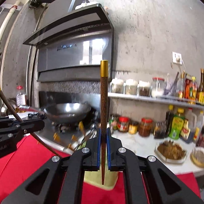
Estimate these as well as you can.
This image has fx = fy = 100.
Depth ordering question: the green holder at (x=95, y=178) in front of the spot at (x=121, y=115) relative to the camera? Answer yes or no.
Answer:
Yes
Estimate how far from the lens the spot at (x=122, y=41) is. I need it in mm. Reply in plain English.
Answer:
It's 650 mm away.
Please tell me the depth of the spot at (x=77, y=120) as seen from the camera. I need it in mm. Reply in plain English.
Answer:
Close to 596 mm.
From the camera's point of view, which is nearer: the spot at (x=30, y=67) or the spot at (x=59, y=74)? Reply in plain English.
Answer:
It's the spot at (x=59, y=74).
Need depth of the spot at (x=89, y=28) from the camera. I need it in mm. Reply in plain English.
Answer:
It's roughly 596 mm from the lens.
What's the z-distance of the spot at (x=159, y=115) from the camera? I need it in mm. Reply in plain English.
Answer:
638 mm, roughly.
